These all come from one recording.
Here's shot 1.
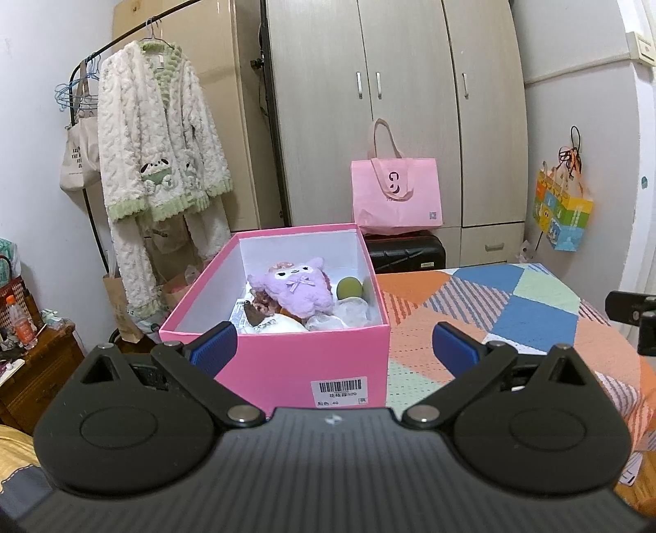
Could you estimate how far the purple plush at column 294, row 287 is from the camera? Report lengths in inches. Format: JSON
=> {"result_in": 13.7}
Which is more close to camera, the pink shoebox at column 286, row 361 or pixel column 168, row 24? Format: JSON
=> {"result": "pink shoebox at column 286, row 361"}
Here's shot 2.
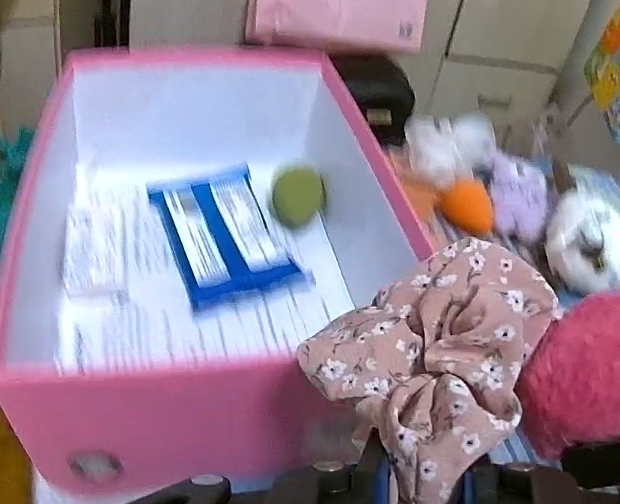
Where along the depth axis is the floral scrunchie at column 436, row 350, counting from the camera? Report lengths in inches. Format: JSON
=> {"result_in": 5.9}
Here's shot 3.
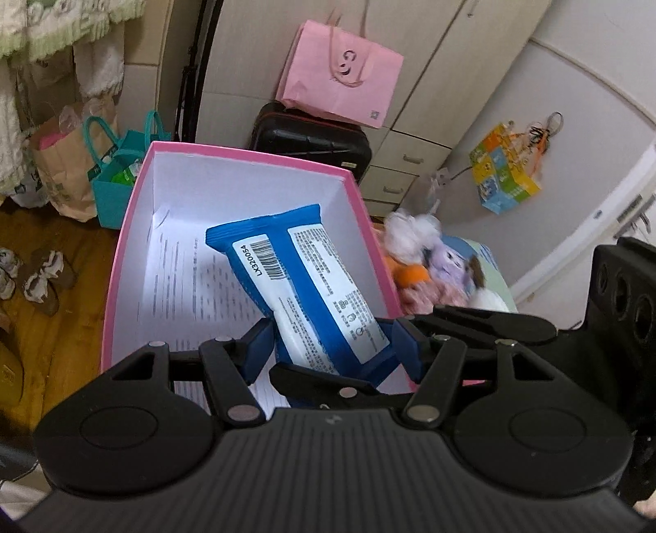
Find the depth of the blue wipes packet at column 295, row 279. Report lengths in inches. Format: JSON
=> {"result_in": 6.3}
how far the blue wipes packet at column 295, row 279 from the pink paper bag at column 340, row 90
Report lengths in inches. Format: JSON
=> {"result_in": 30.9}
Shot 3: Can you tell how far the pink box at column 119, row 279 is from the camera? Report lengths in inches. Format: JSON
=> {"result_in": 6.4}
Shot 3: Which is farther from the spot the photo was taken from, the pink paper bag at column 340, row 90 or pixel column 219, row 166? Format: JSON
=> {"result": "pink paper bag at column 340, row 90"}
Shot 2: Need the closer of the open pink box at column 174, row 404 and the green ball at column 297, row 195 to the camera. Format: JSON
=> {"result": "open pink box"}
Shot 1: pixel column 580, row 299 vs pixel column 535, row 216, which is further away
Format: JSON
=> {"result": "pixel column 535, row 216"}
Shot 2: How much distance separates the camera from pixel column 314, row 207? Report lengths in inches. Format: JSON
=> {"result_in": 16.7}
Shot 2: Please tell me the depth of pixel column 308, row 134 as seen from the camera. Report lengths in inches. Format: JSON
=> {"result_in": 18.4}
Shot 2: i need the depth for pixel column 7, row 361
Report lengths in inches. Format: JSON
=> {"result_in": 7.9}
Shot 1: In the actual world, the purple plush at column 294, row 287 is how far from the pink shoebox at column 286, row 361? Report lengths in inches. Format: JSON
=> {"result_in": 4.7}
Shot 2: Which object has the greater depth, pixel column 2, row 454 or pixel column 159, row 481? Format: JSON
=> {"result": "pixel column 2, row 454"}
